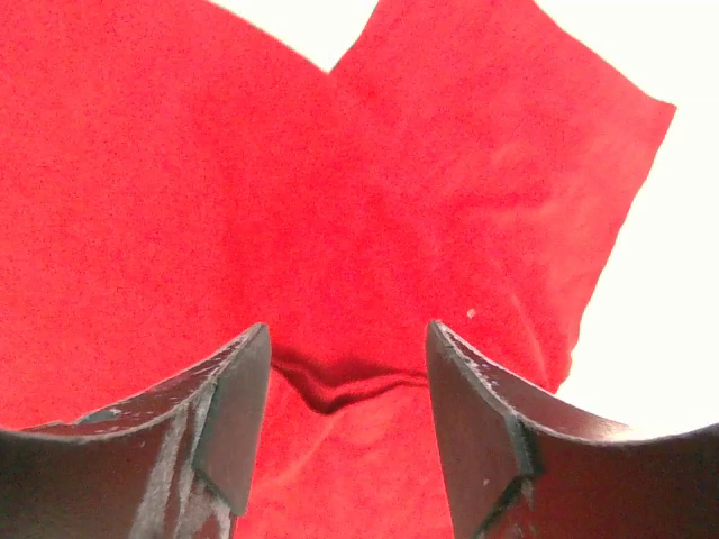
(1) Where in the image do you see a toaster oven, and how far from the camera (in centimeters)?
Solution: not in frame
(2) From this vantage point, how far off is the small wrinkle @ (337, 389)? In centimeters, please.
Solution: 22.1 centimeters
